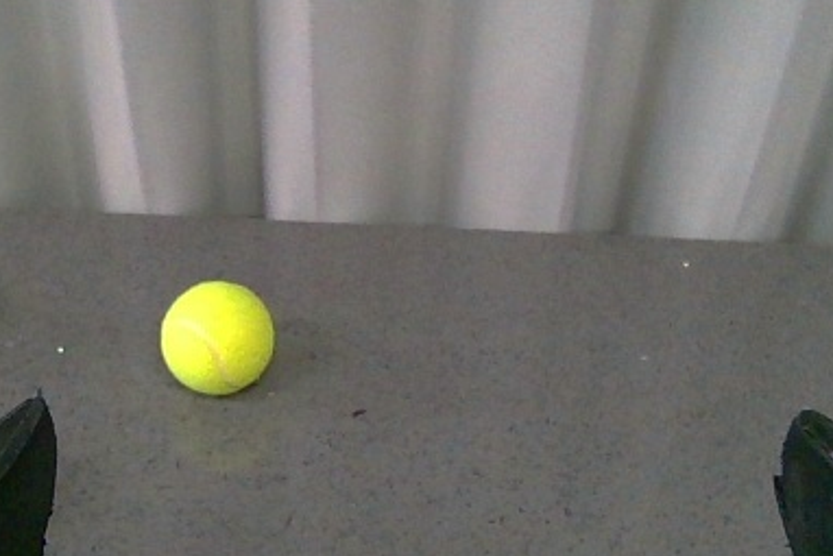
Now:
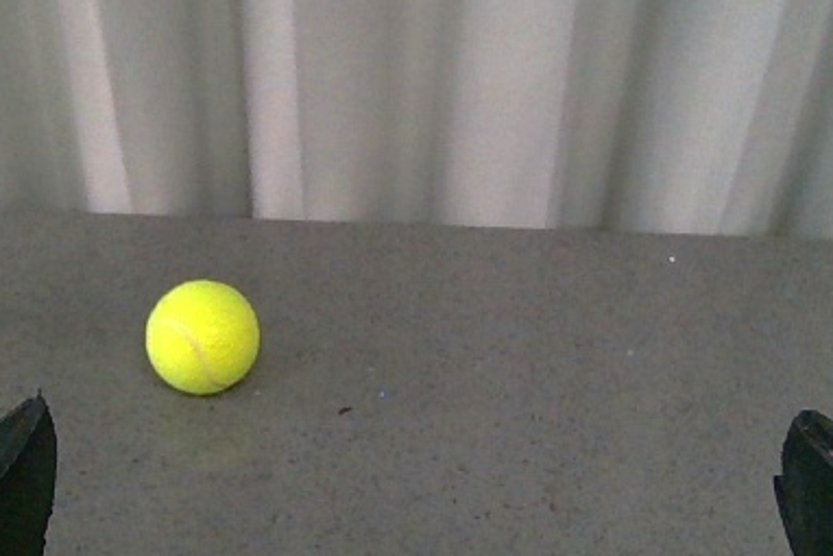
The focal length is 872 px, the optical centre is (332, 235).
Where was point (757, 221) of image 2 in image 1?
[772, 227]
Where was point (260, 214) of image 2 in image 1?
[274, 215]
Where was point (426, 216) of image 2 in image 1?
[439, 219]
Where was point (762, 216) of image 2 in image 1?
[777, 222]
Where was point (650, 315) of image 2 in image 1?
[664, 320]
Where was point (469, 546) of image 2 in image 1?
[484, 550]
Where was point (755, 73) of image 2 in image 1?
[772, 78]
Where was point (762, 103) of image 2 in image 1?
[778, 108]
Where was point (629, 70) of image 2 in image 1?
[644, 74]
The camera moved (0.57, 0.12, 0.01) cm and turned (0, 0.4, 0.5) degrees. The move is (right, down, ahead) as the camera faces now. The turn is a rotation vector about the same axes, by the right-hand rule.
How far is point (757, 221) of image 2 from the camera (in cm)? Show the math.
Same point in image 1: (772, 227)
Lens distortion: small
With the camera's turn undone = (772, 227) rotated by (0, -0.4, -0.5) degrees = (764, 223)
Parallax in x = 764 - 757 = 7 px, too small to triangulate
Depth ≈ 73.7 cm
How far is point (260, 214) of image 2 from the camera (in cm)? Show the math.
Same point in image 1: (274, 215)
Lens distortion: small
With the camera's turn undone = (274, 215) rotated by (0, -0.4, -0.5) degrees = (268, 216)
Parallax in x = 268 - 260 = 8 px, too small to triangulate
Depth ≈ 74.5 cm
